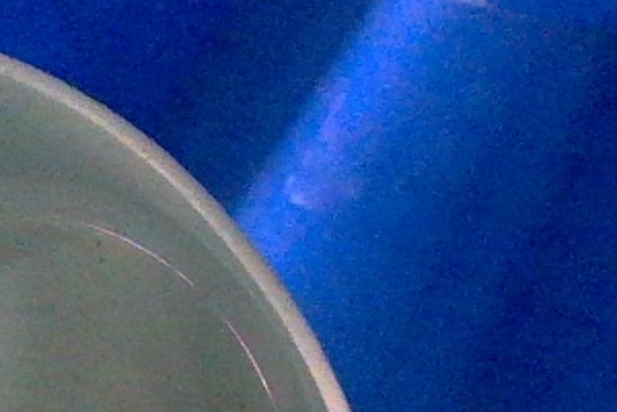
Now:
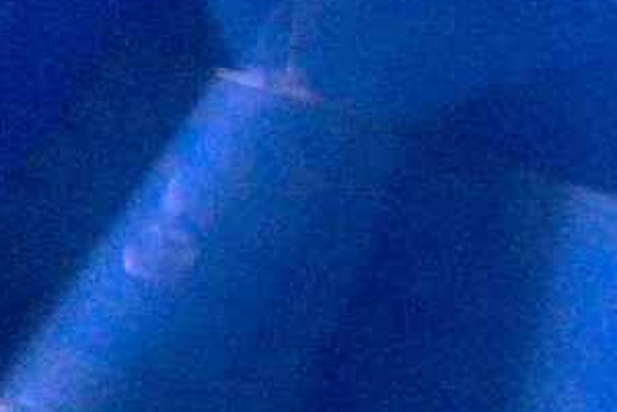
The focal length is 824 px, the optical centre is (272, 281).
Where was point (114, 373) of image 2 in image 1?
hidden
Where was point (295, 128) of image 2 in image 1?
[473, 42]
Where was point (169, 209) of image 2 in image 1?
[333, 134]
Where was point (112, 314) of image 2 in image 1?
[274, 249]
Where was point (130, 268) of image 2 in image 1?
[292, 200]
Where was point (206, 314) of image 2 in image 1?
[373, 251]
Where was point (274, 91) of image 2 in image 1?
[451, 0]
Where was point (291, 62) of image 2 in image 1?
out of view
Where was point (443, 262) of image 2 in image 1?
out of view
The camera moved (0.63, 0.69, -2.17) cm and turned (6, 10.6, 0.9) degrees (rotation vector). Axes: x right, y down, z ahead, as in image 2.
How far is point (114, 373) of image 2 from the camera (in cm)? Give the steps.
Match in image 1: hidden, so can't triangulate
Estimated depth ≈ 28.2 cm
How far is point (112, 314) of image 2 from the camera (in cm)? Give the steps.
Match in image 1: (274, 249)
Lens distortion: small
Without the rotation = (274, 249) rotated by (-6, -10.6, -0.9) degrees = (120, 337)
Disparity in y = 337 - 314 = 23 px
Pixels from centre = 337 - 281 = 56 px
Depth = (focal length × move down - pixels from centre × move ahead) / disparity = (824 × 0.69 - 56 × (-2.17)) / 23 = (568.56 - (-121.52)) / 23 = 690.08 / 23 = 30.0 cm
